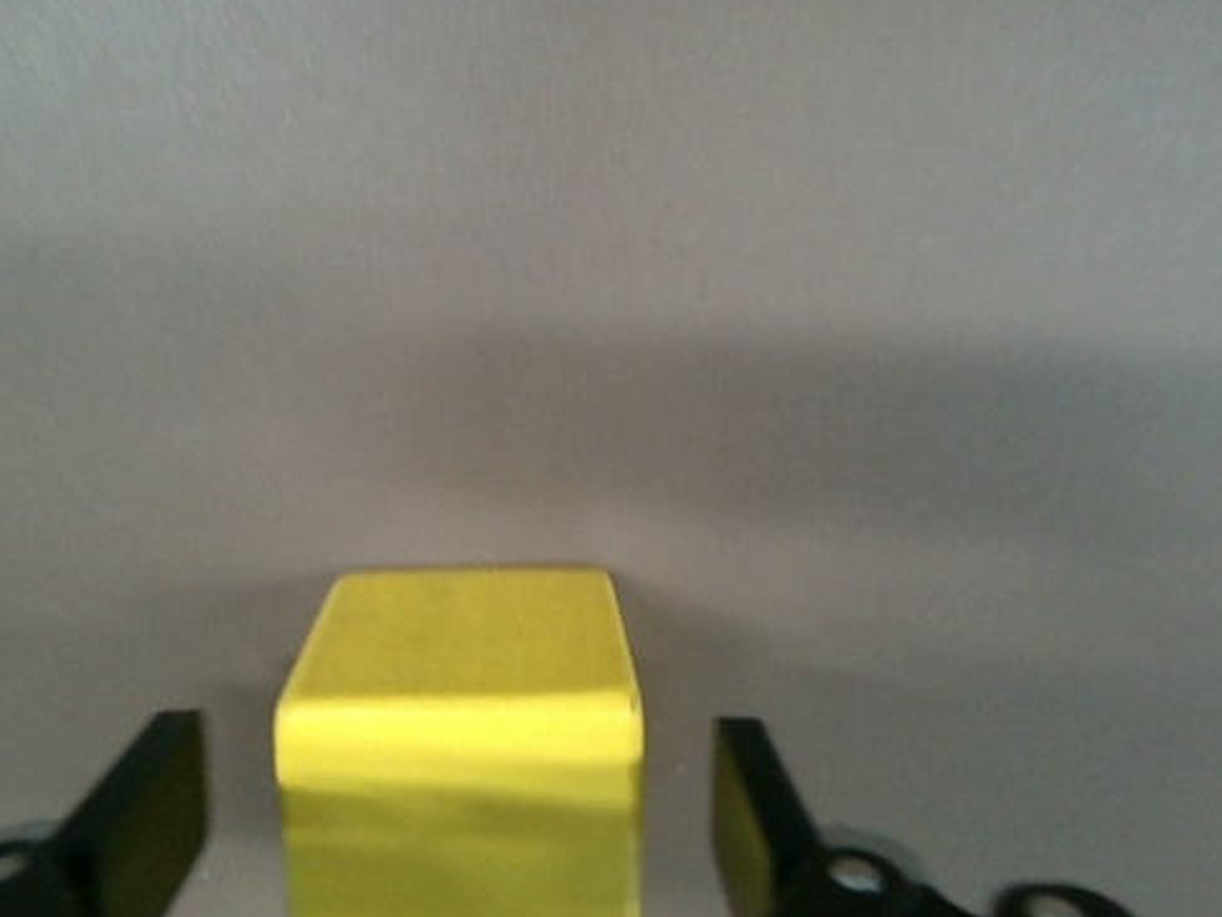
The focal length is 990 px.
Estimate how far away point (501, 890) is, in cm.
13.5
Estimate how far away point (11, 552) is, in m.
0.180
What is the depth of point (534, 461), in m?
0.175
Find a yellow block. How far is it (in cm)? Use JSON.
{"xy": [461, 722], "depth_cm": 13.3}
